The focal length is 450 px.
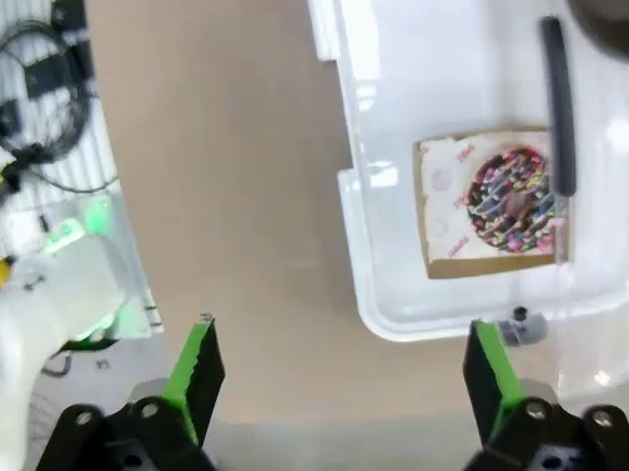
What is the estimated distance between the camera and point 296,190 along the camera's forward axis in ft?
1.438

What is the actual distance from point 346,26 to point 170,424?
0.367 meters

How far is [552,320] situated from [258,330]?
316mm

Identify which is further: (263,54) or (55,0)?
(55,0)

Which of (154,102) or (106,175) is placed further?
(106,175)

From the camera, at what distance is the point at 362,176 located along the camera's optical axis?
1.347 ft

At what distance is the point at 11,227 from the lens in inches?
26.59

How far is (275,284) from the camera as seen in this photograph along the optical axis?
0.475m

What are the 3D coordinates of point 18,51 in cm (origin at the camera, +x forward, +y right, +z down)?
(57.3, -47.2, -28.8)

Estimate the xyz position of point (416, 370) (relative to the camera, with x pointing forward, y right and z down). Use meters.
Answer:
(0.481, 0.112, 0.150)

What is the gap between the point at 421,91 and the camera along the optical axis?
38.4 cm

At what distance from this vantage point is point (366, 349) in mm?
484

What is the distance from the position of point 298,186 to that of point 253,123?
0.074 m

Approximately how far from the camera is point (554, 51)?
0.187 meters

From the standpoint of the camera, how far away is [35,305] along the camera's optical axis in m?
0.491

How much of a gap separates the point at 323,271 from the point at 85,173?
16.48 inches

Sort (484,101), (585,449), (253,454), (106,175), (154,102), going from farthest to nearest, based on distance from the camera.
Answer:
(253,454), (106,175), (154,102), (484,101), (585,449)

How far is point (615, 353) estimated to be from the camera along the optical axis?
0.438 m

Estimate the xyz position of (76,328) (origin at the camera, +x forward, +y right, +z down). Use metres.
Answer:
(0.564, -0.329, 0.130)

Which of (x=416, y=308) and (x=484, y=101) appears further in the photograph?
(x=416, y=308)

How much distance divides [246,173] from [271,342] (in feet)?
0.624

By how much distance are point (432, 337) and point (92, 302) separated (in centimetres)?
46.5

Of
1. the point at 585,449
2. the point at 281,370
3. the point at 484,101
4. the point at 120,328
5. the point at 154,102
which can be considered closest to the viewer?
the point at 585,449
